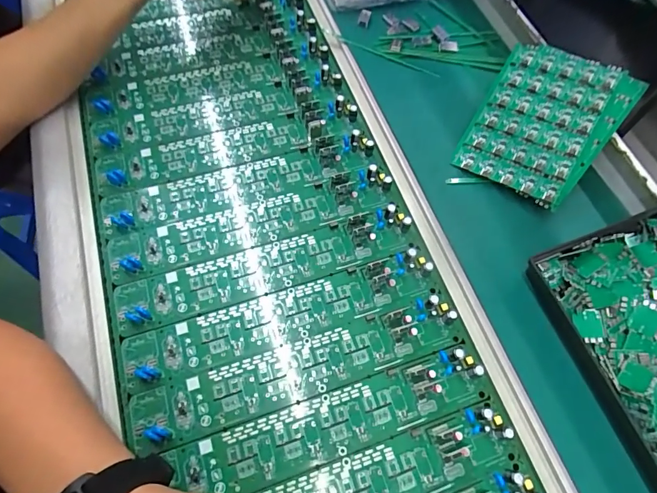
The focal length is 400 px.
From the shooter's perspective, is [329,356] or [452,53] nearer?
[329,356]

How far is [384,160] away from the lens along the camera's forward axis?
1.454 ft

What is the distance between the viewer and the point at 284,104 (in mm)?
485

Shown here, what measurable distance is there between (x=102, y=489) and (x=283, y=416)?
141mm

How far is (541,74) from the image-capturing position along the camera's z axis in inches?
17.55

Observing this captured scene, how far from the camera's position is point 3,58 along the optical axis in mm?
394

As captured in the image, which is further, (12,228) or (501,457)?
(12,228)

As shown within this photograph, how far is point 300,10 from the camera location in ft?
1.834

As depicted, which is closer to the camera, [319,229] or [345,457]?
[345,457]

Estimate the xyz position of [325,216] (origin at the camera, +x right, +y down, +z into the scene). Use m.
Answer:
(-0.003, -0.031, 0.415)

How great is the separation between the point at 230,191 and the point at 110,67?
23.2 cm

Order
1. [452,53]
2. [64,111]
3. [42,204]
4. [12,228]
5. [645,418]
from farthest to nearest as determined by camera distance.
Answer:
[12,228]
[452,53]
[64,111]
[42,204]
[645,418]

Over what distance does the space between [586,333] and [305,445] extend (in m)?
0.253

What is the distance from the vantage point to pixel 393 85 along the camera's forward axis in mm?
497

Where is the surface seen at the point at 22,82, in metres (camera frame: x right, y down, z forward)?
(-0.306, -0.164, 0.402)

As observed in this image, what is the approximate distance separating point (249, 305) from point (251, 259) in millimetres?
46

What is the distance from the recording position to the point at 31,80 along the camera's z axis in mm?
405

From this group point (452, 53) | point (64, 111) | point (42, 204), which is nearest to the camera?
point (42, 204)

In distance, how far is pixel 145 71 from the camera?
0.491m

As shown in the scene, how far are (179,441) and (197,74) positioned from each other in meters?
0.411

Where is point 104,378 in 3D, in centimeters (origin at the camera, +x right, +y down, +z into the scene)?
(-18.4, 10.8, 33.0)

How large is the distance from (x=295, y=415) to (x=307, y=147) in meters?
0.278

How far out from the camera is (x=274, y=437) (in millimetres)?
322
